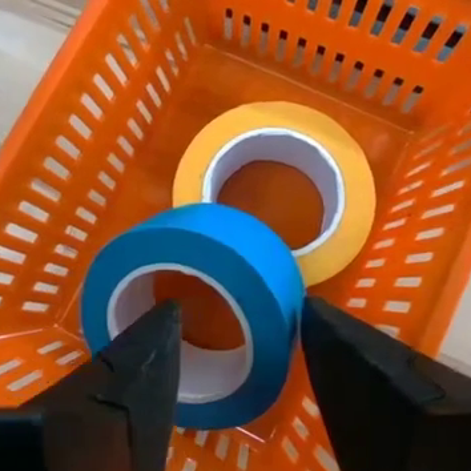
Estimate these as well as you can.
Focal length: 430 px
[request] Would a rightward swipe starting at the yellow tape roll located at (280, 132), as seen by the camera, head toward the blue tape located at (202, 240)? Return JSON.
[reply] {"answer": "no"}
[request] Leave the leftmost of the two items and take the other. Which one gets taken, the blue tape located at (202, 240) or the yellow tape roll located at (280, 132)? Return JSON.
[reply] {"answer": "the yellow tape roll"}
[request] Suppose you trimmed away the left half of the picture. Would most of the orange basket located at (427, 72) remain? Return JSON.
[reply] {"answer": "yes"}
